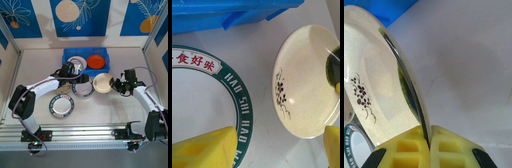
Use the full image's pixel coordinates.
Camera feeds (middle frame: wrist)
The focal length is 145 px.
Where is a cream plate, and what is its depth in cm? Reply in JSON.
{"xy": [307, 79], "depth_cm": 21.4}
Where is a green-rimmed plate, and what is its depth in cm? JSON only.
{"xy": [239, 98], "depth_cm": 21.3}
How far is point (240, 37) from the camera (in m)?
0.245
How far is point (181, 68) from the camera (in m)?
0.171
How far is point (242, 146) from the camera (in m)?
0.202
